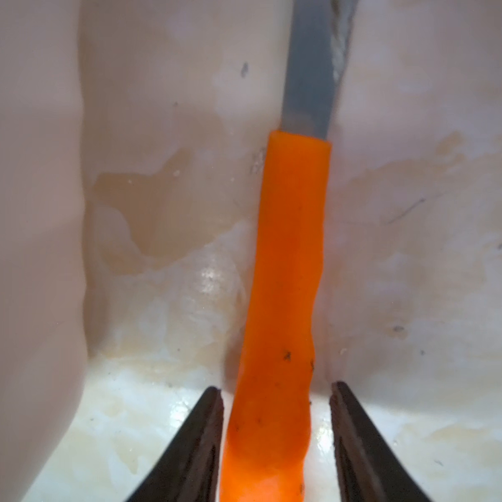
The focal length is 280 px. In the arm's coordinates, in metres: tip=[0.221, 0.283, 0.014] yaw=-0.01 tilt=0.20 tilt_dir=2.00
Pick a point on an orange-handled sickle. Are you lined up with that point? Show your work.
Orange-handled sickle: pixel (271, 422)
Spot straight below the gripper: (278, 402)
Offset right in the picture ~ -0.001 m
Offset up in the picture ~ 0.004 m
Picture right, in the arm's axes = (cos(yaw), sin(yaw)) = (cos(-0.01), sin(-0.01)) = (1.000, -0.010)
Picture up, in the arm's axes = (-sin(yaw), cos(yaw)) = (0.010, 1.000)
Move = offset right * picture right + offset up * picture up = -0.001 * (1.000, -0.010) + 0.004 * (0.010, 1.000) = (-0.001, 0.004) m
New position = tip + move = (0.221, 0.283) + (-0.001, 0.004) = (0.220, 0.287) m
Distance to move = sqrt((-0.001)**2 + 0.004**2) = 0.004 m
Lined up (within 0.02 m)? 0.004 < 0.02, so yes
